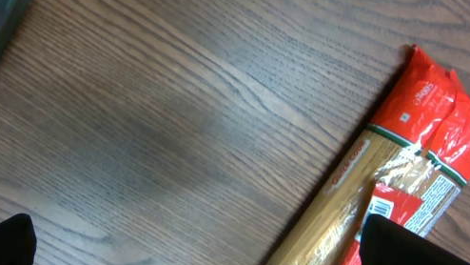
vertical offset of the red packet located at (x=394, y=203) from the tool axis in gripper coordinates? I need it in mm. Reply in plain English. In the gripper's frame, the vertical correction needed to align with the red packet located at (x=394, y=203) is 68 millimetres down.
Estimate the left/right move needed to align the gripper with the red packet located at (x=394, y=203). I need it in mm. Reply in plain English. For the red packet located at (x=394, y=203): 136 millimetres right.
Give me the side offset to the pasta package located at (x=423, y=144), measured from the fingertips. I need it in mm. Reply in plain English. It comes to 158 millimetres right.
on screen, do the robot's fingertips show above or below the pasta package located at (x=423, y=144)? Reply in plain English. The robot's fingertips appear below the pasta package located at (x=423, y=144) in the picture.
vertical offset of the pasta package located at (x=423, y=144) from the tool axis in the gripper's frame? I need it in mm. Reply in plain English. In the gripper's frame, the vertical correction needed to align with the pasta package located at (x=423, y=144) is 34 millimetres down.
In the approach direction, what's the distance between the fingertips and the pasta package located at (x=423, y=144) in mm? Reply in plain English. Roughly 111 millimetres ahead of the tips.
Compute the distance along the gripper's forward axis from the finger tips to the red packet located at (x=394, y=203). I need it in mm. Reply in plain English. Looks like 91 millimetres.
